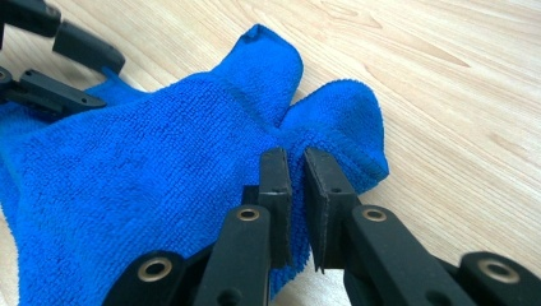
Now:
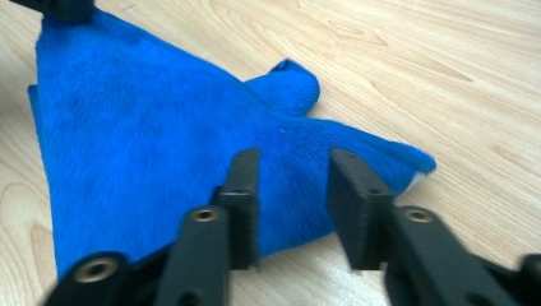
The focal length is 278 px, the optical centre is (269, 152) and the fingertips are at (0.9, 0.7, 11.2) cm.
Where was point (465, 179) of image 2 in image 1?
[460, 168]
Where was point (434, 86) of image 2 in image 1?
[430, 71]
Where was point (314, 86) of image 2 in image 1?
[297, 60]
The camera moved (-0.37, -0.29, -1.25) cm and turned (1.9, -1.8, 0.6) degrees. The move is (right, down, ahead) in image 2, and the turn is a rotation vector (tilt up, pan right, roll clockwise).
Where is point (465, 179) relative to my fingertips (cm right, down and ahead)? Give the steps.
Match in image 1: (460, 168)
Lens distortion: small
Corrected for the turn = (460, 168) rotated by (-1.9, 1.8, -0.6) degrees = (474, 176)
Shift in x = 474 − 465 = 9 px, too small to triangulate
Estimated depth ≈ 16.5 cm
Right of the camera = (x − centre x) × depth ÷ focal length = (465 − 269) × 16.5 ÷ 278 = 11.6 cm
Down from the camera = (y − centre y) × depth ÷ focal length = (179 − 152) × 16.5 ÷ 278 = 1.6 cm
Offset = (right, down, depth) − fingertips = (11.6, 1.6, 16.5) − (0.9, 0.7, 11.2) = (10.7, 0.9, 5.3) cm
Would closing now pinch that exact spot? no
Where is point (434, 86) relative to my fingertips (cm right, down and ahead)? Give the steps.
Match in image 1: (430, 71)
Lens distortion: small
Corrected for the turn = (430, 71) rotated by (-1.9, 1.8, -0.6) degrees = (439, 78)
Shift in y = 78 − 86 = -8 px, too small to triangulate
Estimated depth ≈ 21.0 cm
Right of the camera = (x − centre x) × depth ÷ focal length = (434 − 269) × 21.0 ÷ 278 = 12.5 cm
Down from the camera = (y − centre y) × depth ÷ focal length = (86 − 152) × 21.0 ÷ 278 = -5.0 cm
Offset = (right, down, depth) − fingertips = (12.5, -5.0, 21.0) − (0.9, 0.7, 11.2) = (11.6, -5.7, 9.8) cm
Would closing now pinch that exact spot? no
